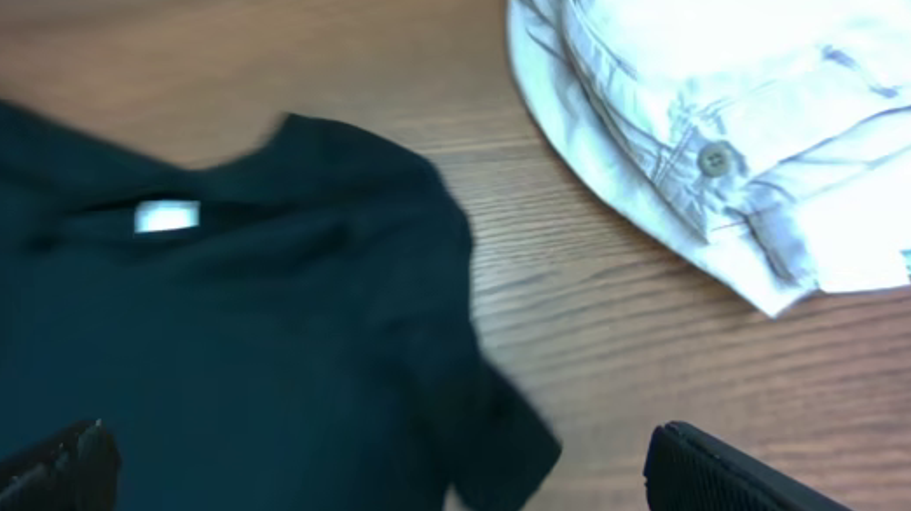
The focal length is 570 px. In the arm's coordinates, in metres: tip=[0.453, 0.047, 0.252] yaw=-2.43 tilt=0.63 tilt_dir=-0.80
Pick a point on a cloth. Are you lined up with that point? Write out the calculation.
Cloth: pixel (732, 88)
Going straight down, the gripper lands at: (400, 385)
Error right in the picture ≈ 0.166 m
Error up in the picture ≈ 0.148 m
Picture right, in the arm's axes = (cos(yaw), sin(yaw)) = (cos(-2.43), sin(-2.43)) = (-0.757, -0.653)
Picture up, in the arm's axes = (-sin(yaw), cos(yaw)) = (0.653, -0.757)
Move = error right * picture right + error up * picture up = 0.166 * (-0.757, -0.653) + 0.148 * (0.653, -0.757) = (-0.029, -0.220) m
Target = tip + move = (0.453, 0.047) + (-0.029, -0.220) = (0.424, -0.173) m
Length of the move = sqrt((-0.029)^2 + (-0.220)^2) = 0.222 m
Lined up (within 0.02 m)? 0.222 >= 0.02, so no
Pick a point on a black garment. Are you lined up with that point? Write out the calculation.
Black garment: pixel (255, 335)
Going straight down, the gripper lands at: (400, 385)
Error right in the picture ≈ -0.094 m
Error up in the picture ≈ 0.031 m
Picture right, in the arm's axes = (cos(yaw), sin(yaw)) = (cos(-2.43), sin(-2.43)) = (-0.757, -0.653)
Picture up, in the arm's axes = (-sin(yaw), cos(yaw)) = (0.653, -0.757)
Move = error right * picture right + error up * picture up = -0.094 * (-0.757, -0.653) + 0.031 * (0.653, -0.757) = (0.091, 0.038) m
Target = tip + move = (0.453, 0.047) + (0.091, 0.038) = (0.544, 0.085) m
Length of the move = sqrt(0.091^2 + 0.038^2) = 0.099 m
Lined up (within 0.02 m)? 0.099 >= 0.02, so no
